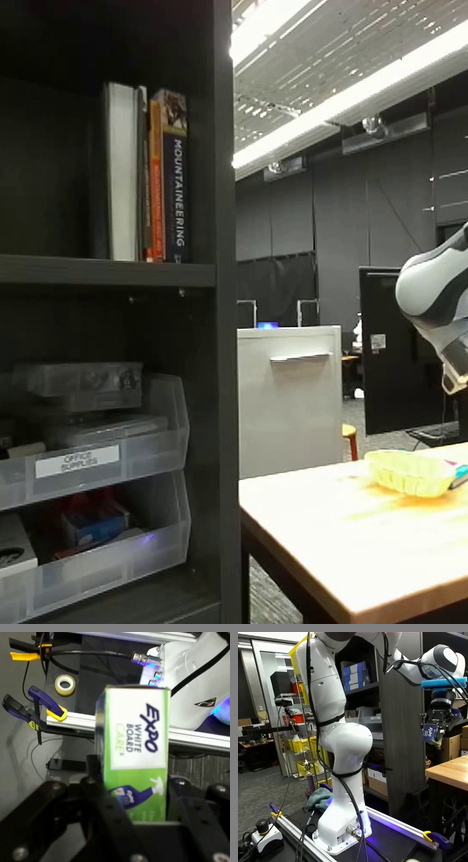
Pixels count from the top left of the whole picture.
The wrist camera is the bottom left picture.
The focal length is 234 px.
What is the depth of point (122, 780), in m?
0.129
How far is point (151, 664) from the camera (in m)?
0.499
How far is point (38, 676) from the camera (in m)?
1.654
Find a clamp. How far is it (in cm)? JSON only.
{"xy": [49, 704], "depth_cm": 44.4}
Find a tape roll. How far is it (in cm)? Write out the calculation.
Pixel: (65, 684)
Endpoints: (65, 674), (65, 696)
Apparent span = 696 - 674 = 22 px
Physical span ≈ 5.1 cm
Distance from the camera = focal length * physical span / apparent span = 234 * 5.1 / 22 = 54.2 cm
